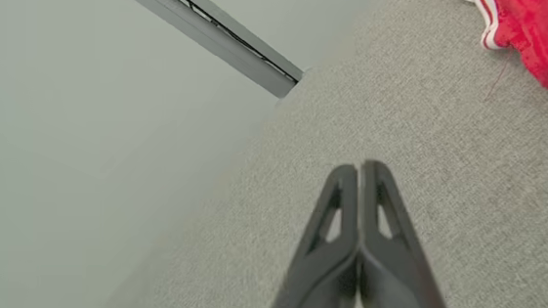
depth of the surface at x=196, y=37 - 779 millimetres
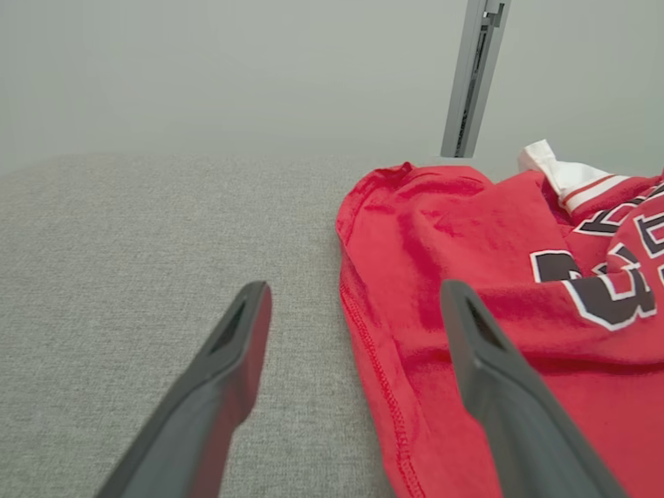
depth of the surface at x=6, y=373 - 213 millimetres
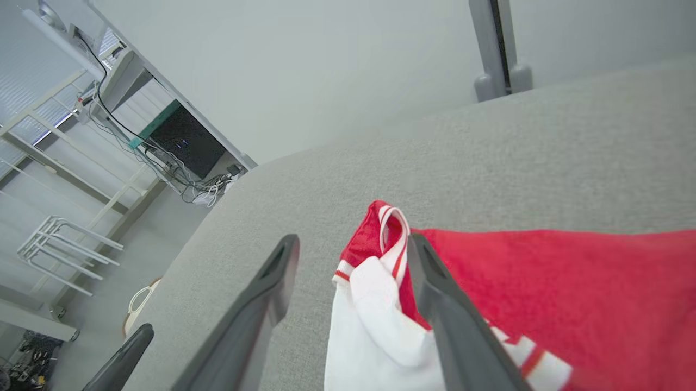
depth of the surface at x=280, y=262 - 84 millimetres
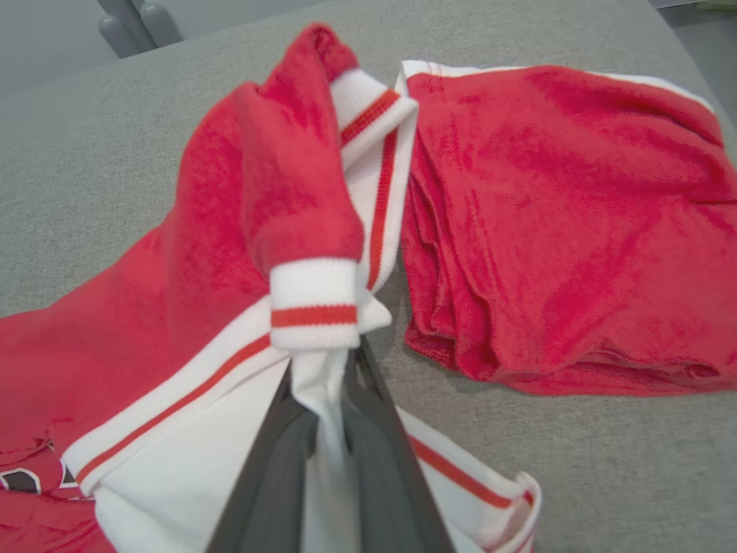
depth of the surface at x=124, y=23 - 554 millimetres
